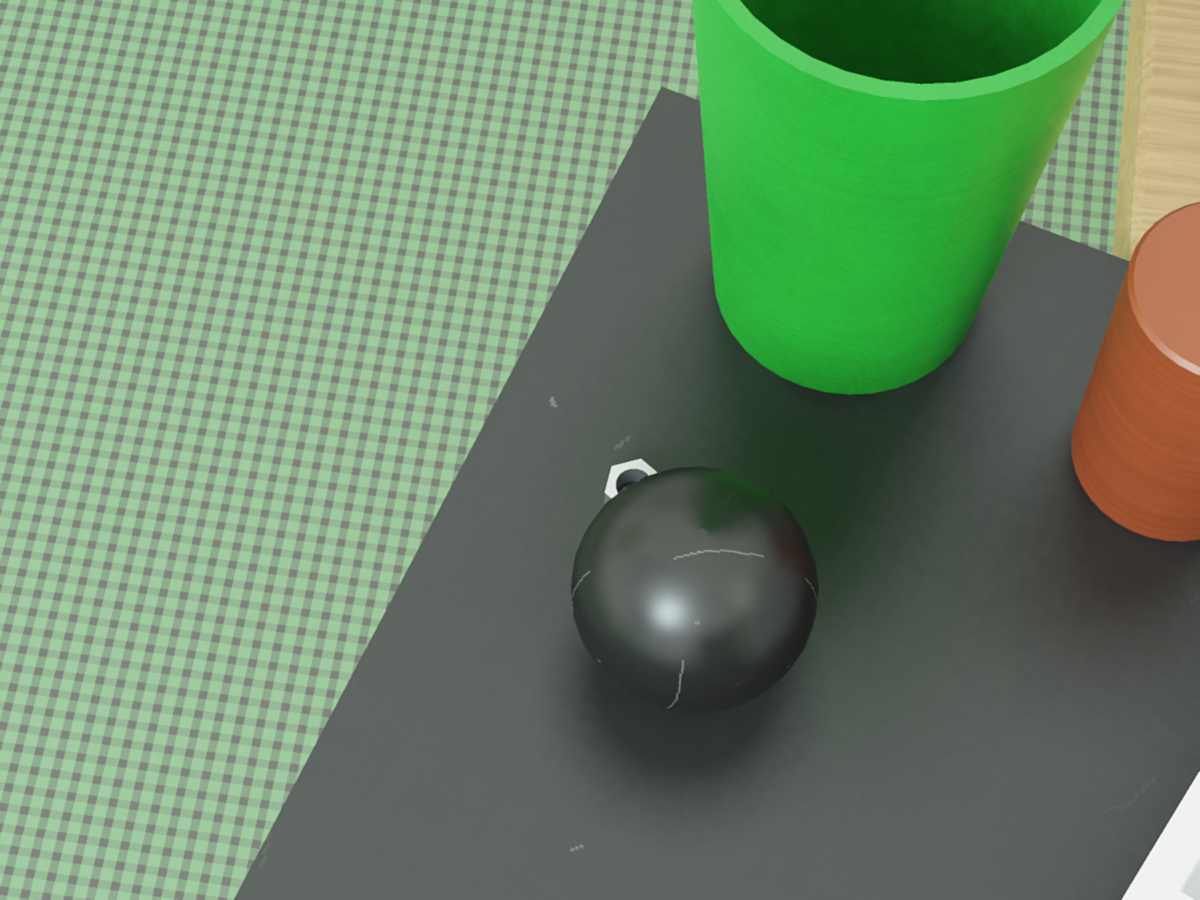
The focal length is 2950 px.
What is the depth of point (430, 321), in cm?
126.2
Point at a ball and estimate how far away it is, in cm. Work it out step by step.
Position in the image: (694, 590)
Edge pixels: (572, 573), (816, 606)
Span in pixels = sqrt((816 - 572)^2 + (606 - 573)^2) = 246 px
True span: about 4.2 cm
Distance = focal length * true span / span in pixels = 2950 * 4.2 / 246 = 50.4 cm
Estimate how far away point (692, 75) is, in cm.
132.6
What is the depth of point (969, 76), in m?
0.538
